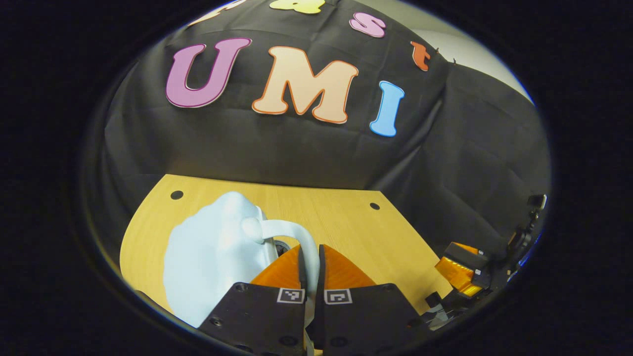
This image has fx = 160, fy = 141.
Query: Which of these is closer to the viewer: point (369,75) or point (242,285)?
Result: point (242,285)
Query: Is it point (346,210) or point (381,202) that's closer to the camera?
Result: point (346,210)
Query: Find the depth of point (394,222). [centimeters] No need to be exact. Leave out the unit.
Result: 64
